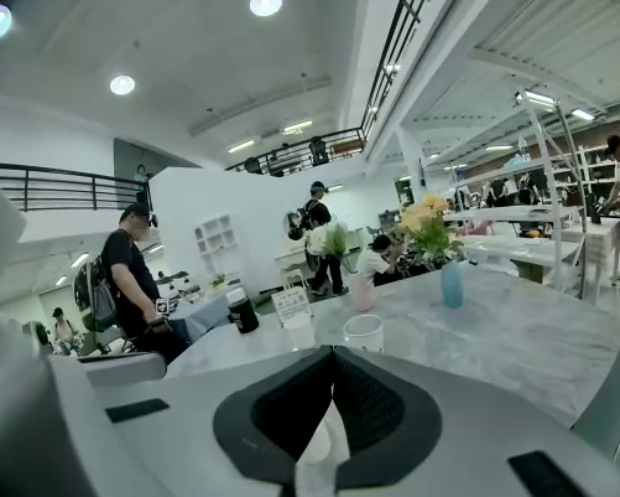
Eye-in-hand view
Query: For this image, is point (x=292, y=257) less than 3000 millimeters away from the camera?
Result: No
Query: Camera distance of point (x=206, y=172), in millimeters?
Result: About 3657 millimeters
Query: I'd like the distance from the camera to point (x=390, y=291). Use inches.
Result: About 24.1 inches
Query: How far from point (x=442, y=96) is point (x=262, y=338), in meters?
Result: About 3.487 meters
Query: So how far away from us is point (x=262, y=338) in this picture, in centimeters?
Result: About 56.5 centimeters
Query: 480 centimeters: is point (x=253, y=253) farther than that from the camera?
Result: No
